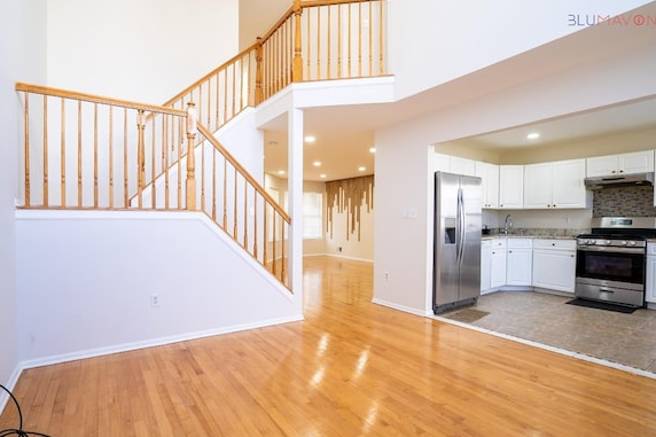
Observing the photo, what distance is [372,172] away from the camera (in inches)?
356

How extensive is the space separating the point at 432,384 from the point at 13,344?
309cm

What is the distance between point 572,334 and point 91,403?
4.28 meters

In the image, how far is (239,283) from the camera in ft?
11.4

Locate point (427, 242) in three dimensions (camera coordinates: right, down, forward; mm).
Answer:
(1234, 304, 4080)

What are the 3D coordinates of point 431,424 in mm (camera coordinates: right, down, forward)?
(602, 1199, 1869)

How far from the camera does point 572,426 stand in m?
1.88

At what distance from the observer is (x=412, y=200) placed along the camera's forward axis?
4284mm

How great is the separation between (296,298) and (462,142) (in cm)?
352

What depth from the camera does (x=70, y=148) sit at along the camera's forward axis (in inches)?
166

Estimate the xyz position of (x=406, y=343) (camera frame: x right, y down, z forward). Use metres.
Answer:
(0.76, 1.22, 3.15)

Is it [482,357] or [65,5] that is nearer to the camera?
[482,357]

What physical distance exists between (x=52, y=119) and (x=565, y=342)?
6340 mm

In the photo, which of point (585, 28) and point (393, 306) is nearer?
point (585, 28)

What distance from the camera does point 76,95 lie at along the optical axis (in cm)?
275

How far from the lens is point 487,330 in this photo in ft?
11.5

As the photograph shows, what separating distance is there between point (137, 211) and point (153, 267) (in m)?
0.54

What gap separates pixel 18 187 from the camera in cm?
270

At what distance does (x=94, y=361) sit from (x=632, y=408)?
3925 mm

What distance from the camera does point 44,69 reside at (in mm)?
4021

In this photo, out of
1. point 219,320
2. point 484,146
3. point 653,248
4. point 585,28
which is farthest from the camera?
point 484,146

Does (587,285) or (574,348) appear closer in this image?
(574,348)

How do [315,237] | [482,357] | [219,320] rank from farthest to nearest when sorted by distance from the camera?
[315,237]
[219,320]
[482,357]
